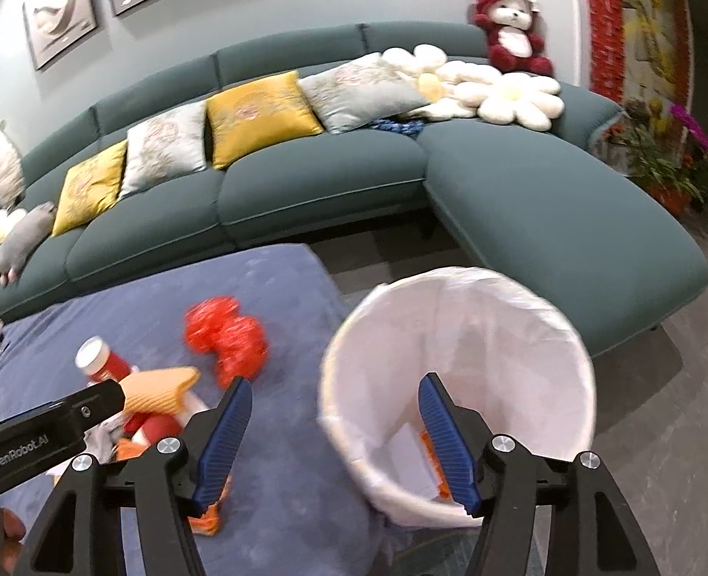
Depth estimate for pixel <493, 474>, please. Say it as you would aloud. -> seven centimetres
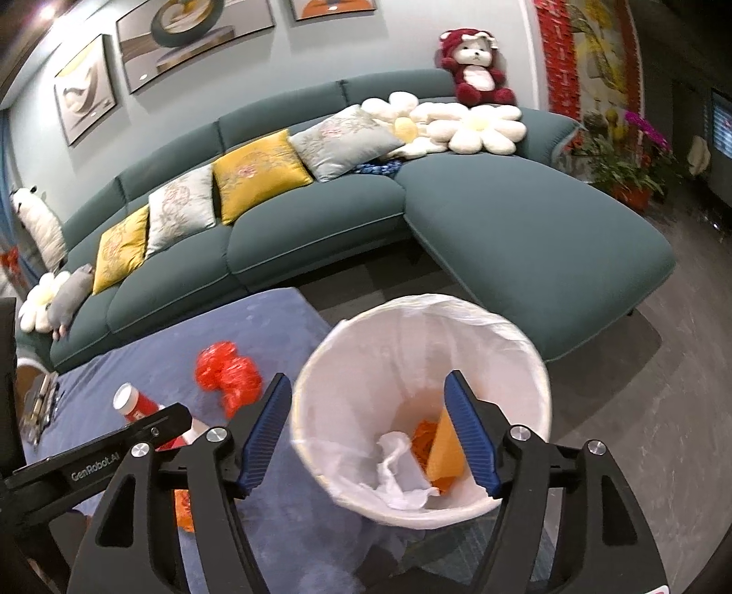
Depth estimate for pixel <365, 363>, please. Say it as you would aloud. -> thirty-seven centimetres
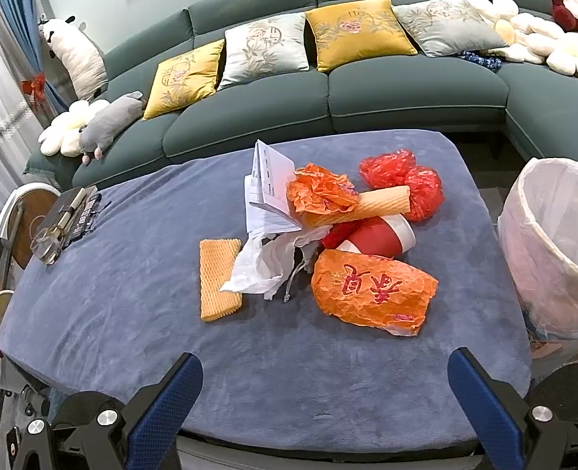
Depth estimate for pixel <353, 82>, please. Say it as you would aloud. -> one hundred one centimetres
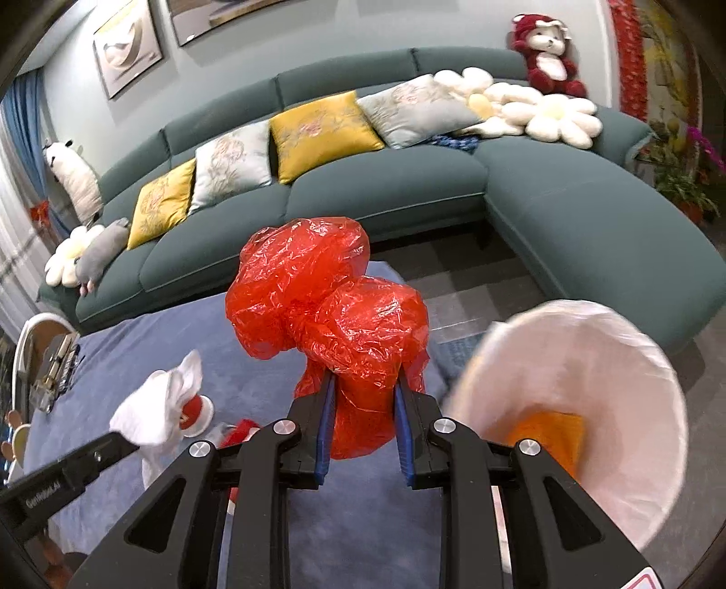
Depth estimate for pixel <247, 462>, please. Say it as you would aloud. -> six centimetres
